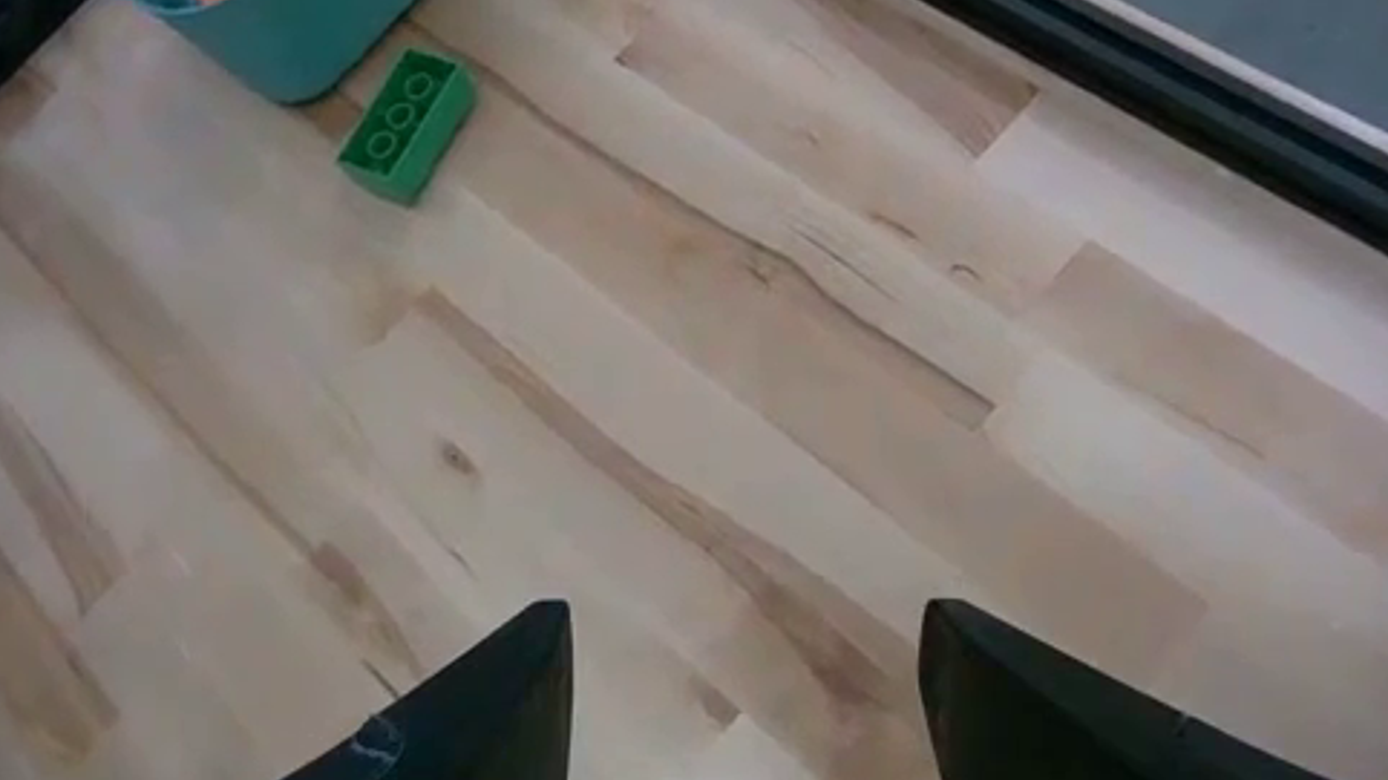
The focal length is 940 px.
Q: the green block located at <401, 139> how wide
In centimetres, please. Round it. Tell me briefly.
A: roughly 4cm
